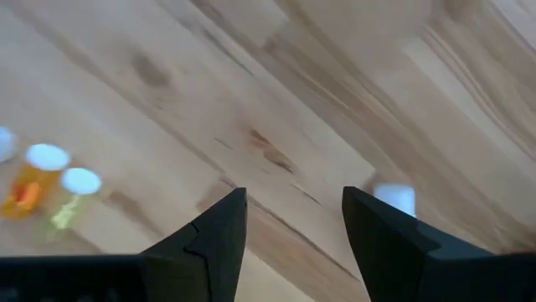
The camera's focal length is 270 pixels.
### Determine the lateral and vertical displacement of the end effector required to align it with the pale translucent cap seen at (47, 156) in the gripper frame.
It's 0.194 m left and 0.024 m down in the gripper's frame.

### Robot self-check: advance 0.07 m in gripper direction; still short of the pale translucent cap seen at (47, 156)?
Yes.

